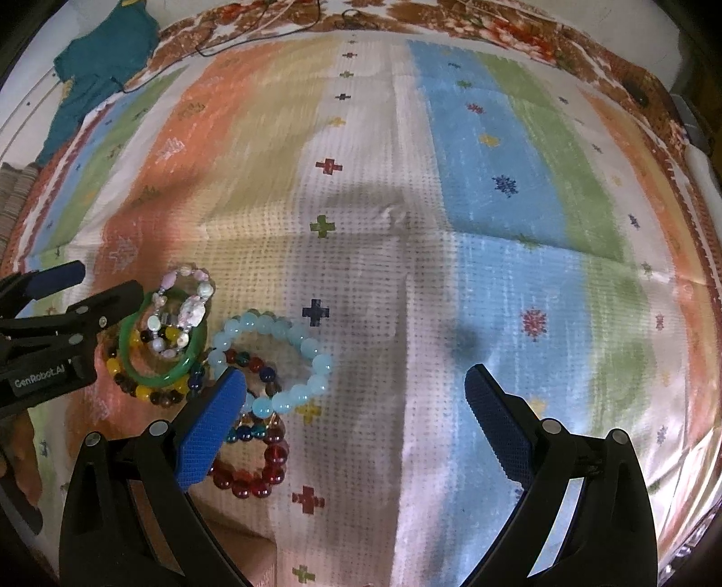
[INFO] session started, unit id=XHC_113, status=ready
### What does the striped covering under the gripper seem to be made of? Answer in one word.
Fabric

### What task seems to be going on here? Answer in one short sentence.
Grippers seem to be picking up or sorting bracelets.

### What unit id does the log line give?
XHC_113

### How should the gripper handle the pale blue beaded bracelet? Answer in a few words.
Grip it gently, without pulling hard

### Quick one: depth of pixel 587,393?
141 millimeters

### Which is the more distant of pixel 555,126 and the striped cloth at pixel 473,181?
pixel 555,126

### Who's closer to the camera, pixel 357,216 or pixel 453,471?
pixel 453,471

